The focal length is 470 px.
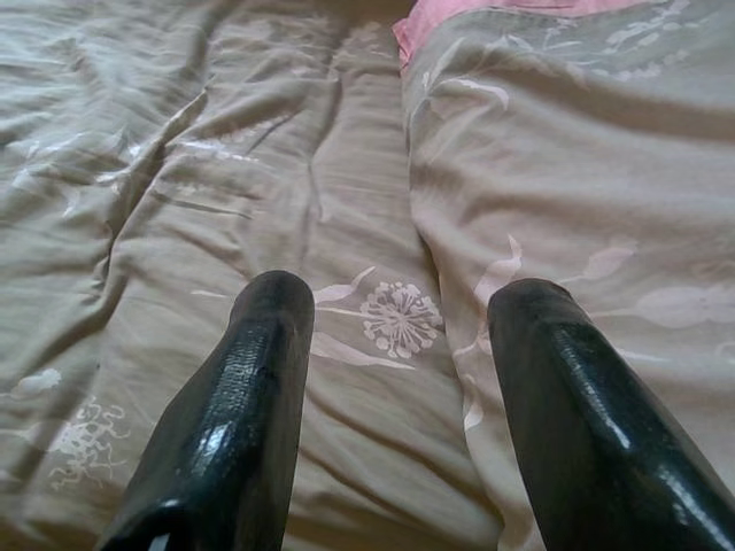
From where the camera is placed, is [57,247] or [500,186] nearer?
[500,186]

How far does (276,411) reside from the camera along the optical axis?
63 mm

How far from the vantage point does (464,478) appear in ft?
0.961

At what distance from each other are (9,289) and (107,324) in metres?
0.085

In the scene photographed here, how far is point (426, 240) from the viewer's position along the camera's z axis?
33.4 cm

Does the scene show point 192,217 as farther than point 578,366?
Yes

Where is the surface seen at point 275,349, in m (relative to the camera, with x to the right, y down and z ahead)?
(-0.014, 0.011, 0.070)

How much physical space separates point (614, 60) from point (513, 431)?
0.336 metres

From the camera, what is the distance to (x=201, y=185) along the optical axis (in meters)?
0.408

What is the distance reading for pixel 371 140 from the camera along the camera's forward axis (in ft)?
1.478

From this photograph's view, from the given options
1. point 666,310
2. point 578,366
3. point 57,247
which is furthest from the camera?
point 57,247

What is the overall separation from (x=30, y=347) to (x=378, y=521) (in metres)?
0.277

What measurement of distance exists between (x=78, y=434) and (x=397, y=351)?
0.745 feet

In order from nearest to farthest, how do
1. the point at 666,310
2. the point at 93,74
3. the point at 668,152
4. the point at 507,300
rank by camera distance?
the point at 507,300, the point at 666,310, the point at 668,152, the point at 93,74

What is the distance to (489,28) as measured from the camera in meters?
0.356

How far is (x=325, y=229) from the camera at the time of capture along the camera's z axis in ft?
1.281

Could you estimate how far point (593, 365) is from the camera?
67 millimetres

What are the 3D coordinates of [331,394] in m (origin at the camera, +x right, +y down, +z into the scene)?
(-0.027, 0.084, 0.321)

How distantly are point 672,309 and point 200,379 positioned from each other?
9.56 inches

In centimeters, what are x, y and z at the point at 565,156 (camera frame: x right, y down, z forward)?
(12.2, -7.4, 28.4)

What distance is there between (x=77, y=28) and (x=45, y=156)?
191mm

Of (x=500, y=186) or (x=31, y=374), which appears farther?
(x=31, y=374)

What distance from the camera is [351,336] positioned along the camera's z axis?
34.2 cm
